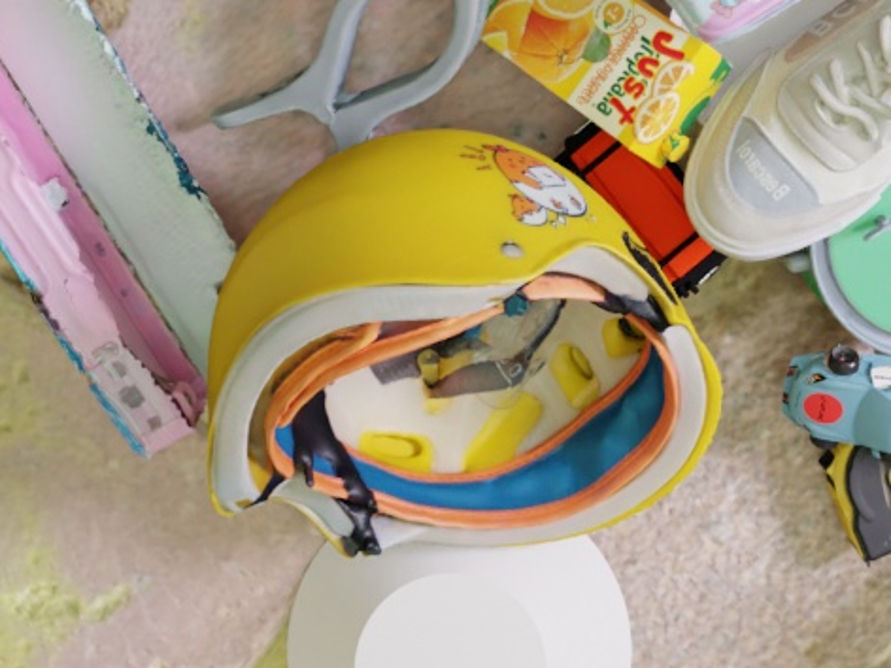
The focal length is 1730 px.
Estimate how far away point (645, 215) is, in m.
0.824
